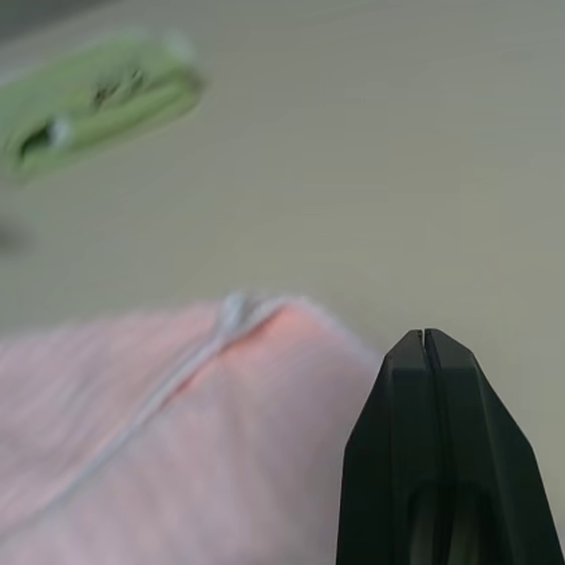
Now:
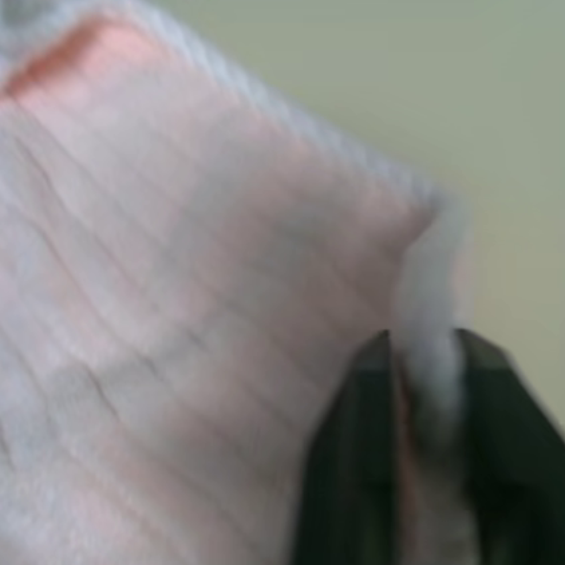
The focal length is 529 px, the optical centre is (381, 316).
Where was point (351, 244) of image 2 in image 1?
hidden
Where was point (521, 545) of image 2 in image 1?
on the gripper
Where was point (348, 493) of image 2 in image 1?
on the gripper
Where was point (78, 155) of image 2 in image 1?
[257, 396]
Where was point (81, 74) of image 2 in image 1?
[262, 341]
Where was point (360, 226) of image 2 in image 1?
hidden
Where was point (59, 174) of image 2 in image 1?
[244, 408]
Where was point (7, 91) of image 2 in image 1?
[217, 350]
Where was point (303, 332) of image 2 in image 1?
hidden
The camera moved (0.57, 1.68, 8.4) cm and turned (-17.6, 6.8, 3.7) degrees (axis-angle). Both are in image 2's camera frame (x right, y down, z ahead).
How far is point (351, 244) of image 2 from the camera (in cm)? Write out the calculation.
Same point in image 1: hidden, so can't triangulate
Depth ≈ 15.1 cm
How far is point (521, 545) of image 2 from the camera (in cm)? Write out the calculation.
Same point in image 1: it moves with the camera, so can't triangulate
Depth ≈ 7.5 cm
